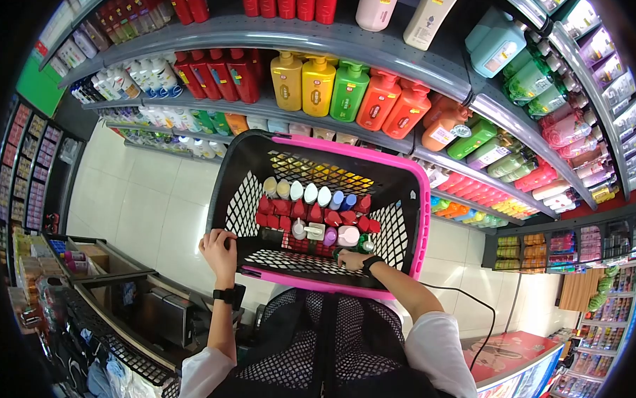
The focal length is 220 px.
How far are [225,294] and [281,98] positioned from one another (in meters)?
0.56

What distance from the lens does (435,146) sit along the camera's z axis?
64.3 centimetres

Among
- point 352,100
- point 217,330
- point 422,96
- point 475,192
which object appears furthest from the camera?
point 475,192

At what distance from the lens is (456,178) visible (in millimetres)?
844

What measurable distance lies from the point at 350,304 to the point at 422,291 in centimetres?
15.7

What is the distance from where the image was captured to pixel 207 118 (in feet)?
2.85

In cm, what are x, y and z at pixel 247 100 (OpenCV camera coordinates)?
(-24.5, -34.1, 66.3)

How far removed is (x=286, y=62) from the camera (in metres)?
0.48

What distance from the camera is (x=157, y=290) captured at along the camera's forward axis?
102.2 cm

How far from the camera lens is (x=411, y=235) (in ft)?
1.87

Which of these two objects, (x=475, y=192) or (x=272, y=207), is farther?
(x=475, y=192)

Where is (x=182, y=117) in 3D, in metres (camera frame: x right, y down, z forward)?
(-0.667, -0.403, 0.857)

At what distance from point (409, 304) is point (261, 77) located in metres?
0.77

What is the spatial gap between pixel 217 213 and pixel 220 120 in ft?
1.82

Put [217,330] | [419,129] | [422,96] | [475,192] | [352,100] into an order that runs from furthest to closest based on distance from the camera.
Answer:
1. [475,192]
2. [419,129]
3. [352,100]
4. [422,96]
5. [217,330]

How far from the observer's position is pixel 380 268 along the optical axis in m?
0.49

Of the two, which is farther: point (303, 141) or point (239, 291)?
point (303, 141)

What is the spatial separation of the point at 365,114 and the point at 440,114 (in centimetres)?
24.8

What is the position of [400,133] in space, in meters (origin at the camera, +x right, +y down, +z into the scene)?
(0.265, -0.212, 0.638)

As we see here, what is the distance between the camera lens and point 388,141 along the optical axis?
2.359ft

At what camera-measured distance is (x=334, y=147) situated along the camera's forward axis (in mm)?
549

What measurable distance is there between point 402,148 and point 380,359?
0.67 meters
